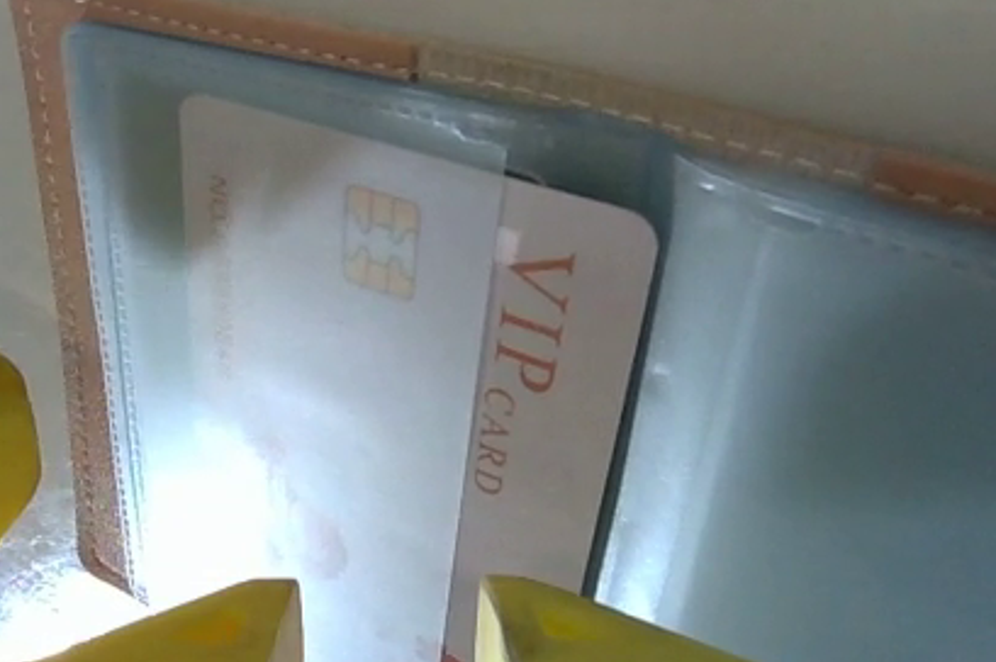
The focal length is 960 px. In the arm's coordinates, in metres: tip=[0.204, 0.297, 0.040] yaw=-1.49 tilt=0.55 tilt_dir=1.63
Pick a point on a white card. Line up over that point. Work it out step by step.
White card: at (334, 407)
Spot straight below the gripper: (473, 525)
Error right in the image ≈ -0.018 m
Error up in the image ≈ 0.009 m
Image right, in the arm's axes = (cos(yaw), sin(yaw)) = (cos(-1.49), sin(-1.49)) = (0.081, -0.997)
Image up, in the arm's axes = (-sin(yaw), cos(yaw)) = (0.997, 0.081)
Move = error right × image right + error up × image up = -0.018 × (0.081, -0.997) + 0.009 × (0.997, 0.081) = (0.008, 0.019) m
Goal = tip + move = (0.204, 0.297) + (0.008, 0.019) = (0.212, 0.316) m
Distance to move = √(0.008² + 0.019²) = 0.021 m
Already lined up (within 0.02 m)? 0.021 ≥ 0.02, so no
